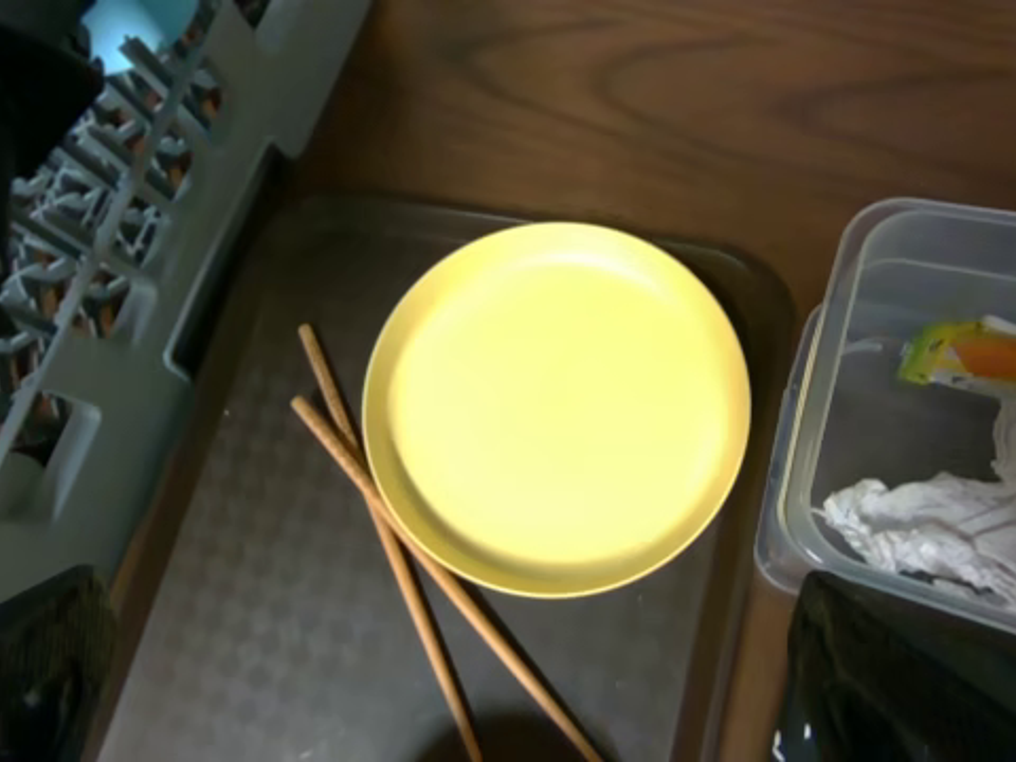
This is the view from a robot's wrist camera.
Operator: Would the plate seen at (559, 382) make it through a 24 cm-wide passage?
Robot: Yes.
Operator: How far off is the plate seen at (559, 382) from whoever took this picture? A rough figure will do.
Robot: About 35 cm from the camera.
